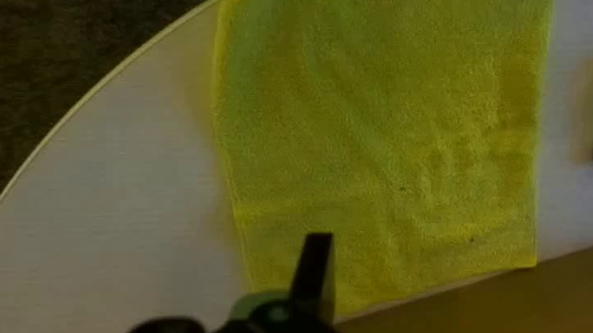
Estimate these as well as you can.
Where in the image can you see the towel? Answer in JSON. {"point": [388, 111]}
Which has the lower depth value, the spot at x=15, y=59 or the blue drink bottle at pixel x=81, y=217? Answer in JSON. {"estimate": null}
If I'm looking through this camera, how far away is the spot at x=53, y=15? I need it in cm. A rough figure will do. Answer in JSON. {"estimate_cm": 125}
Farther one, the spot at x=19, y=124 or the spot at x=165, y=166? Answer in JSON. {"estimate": "spot at x=19, y=124"}
